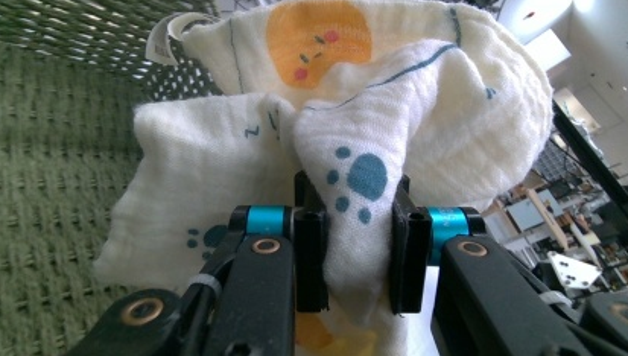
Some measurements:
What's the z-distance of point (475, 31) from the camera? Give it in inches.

approximately 4.2 in

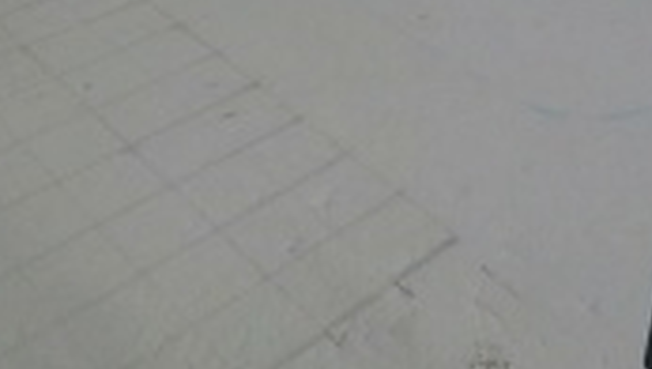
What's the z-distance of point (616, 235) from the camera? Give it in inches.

approximately 9.0 in

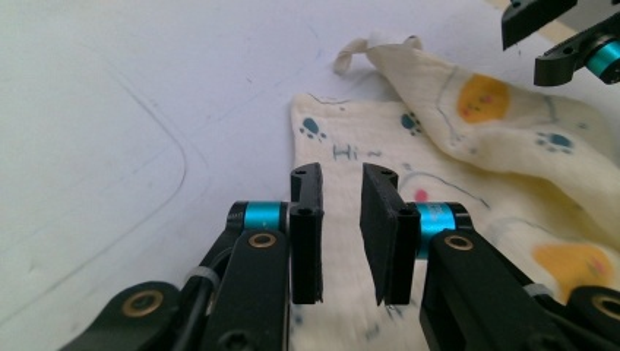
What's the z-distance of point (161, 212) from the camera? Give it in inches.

approximately 5.6 in

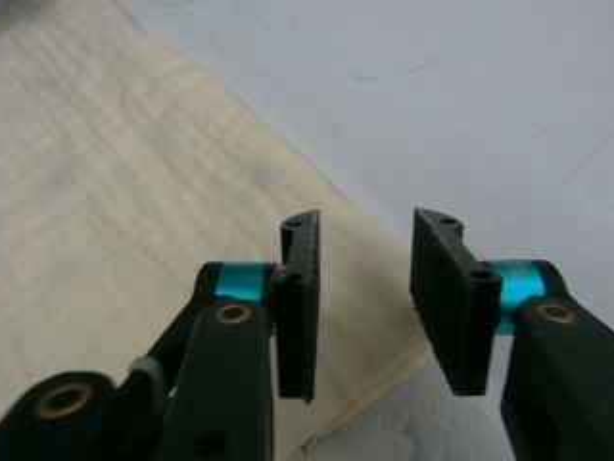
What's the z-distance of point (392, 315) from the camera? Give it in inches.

approximately 4.4 in

